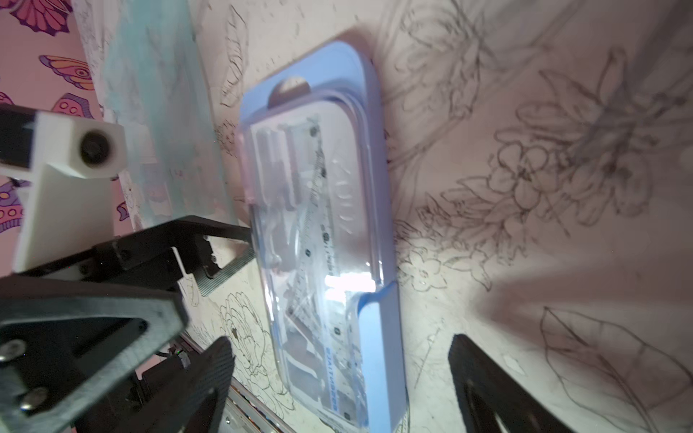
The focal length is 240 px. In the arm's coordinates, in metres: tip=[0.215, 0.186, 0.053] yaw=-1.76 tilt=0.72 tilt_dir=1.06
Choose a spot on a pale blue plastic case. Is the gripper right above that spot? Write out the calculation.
Pale blue plastic case: at (316, 182)
Going straight down, the gripper lands at: (379, 313)
Offset right in the picture ≈ -0.040 m
Offset up in the picture ≈ 0.054 m
Picture right, in the arm's axes = (cos(yaw), sin(yaw)) = (cos(-1.76), sin(-1.76)) = (-0.188, -0.982)
Picture up, in the arm's axes = (-sin(yaw), cos(yaw)) = (0.982, -0.188)
Move = offset right × picture right + offset up × picture up = -0.040 × (-0.188, -0.982) + 0.054 × (0.982, -0.188) = (0.061, 0.029) m
Target = tip + move = (0.215, 0.186) + (0.061, 0.029) = (0.276, 0.215) m
Distance to move = √(0.061² + 0.029²) = 0.068 m
Lined up (within 0.02 m)? 0.068 ≥ 0.02, so no
